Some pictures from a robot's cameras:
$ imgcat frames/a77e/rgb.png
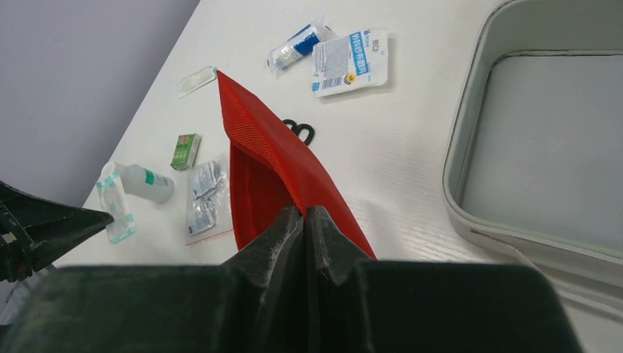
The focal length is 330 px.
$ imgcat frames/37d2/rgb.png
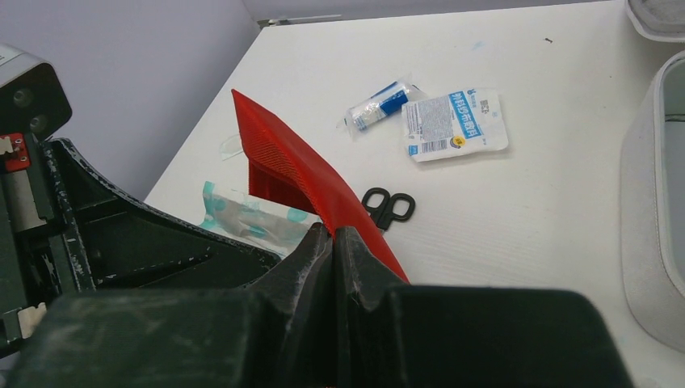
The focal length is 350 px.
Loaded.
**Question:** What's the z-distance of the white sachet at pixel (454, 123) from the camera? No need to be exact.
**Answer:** Approximately 40 centimetres.

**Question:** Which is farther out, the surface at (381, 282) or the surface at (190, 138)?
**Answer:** The surface at (190, 138).

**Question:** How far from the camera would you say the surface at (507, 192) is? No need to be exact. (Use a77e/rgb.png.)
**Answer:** Approximately 31 centimetres.

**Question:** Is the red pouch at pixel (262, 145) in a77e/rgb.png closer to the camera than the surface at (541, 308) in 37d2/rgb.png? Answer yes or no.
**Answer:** No.

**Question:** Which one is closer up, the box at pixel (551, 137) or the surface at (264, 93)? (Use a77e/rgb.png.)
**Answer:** The box at pixel (551, 137).

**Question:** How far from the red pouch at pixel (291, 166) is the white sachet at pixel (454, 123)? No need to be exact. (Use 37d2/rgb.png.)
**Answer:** Approximately 29 centimetres.

